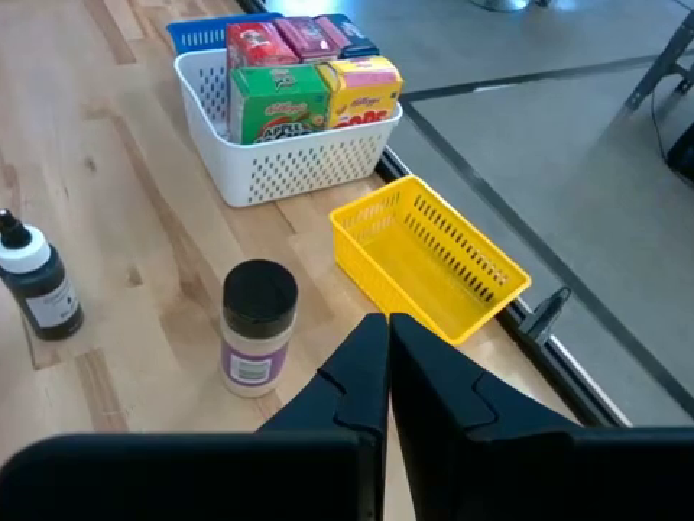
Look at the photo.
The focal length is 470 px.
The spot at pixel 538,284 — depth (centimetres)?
164.0 centimetres
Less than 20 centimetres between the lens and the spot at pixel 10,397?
No
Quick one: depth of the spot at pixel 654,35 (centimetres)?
337.6 centimetres
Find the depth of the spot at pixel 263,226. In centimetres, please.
45.2 centimetres
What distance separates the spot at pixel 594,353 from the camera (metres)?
1.500 metres
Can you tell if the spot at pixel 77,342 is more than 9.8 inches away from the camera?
Yes
